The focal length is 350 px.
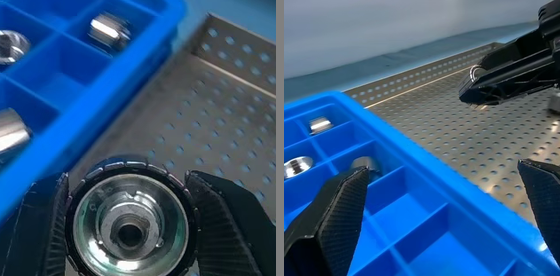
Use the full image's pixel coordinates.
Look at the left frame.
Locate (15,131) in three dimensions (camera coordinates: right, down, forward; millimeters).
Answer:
(-72, -4, 200)

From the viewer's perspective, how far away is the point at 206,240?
0.086 meters

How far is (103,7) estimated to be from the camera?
0.270m

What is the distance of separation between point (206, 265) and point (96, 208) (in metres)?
0.031

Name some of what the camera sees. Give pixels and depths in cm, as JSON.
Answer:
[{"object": "metal roller", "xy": [129, 231], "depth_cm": 9.4}]

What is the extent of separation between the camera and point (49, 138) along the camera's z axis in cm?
17.2

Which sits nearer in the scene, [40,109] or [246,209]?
[246,209]

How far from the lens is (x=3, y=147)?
0.193 metres

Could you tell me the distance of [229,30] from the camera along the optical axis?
29.0 cm

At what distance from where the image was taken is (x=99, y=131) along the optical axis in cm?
21.1

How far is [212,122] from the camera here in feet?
0.925

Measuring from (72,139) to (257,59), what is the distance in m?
0.188

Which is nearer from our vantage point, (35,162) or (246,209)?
(246,209)

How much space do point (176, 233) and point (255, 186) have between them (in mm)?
179

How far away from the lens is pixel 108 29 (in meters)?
0.260

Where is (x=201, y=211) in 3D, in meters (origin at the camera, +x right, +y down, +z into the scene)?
(0.016, 0.019, 0.091)

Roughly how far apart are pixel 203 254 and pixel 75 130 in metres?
0.107

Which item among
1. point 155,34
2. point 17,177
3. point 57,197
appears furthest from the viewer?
point 155,34
